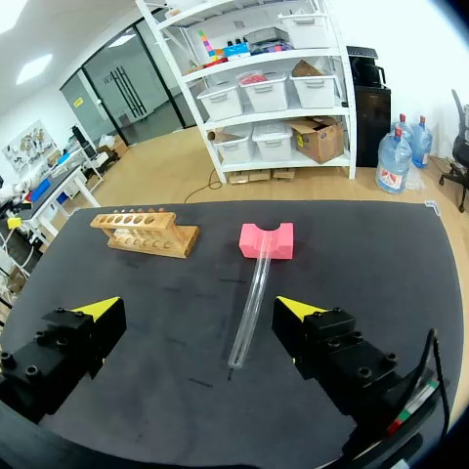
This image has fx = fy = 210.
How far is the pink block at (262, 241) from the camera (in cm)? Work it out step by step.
Physical size ≈ 8.0 cm
Endpoints: (239, 241), (292, 241)
Apparent size = 292 - 239 = 53 px
Distance from the camera = focal length * physical size / apparent size = 210 * 8.0 / 53 = 31.7 cm
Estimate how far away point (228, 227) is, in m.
0.395
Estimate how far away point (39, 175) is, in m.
3.081
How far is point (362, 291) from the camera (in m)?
0.217
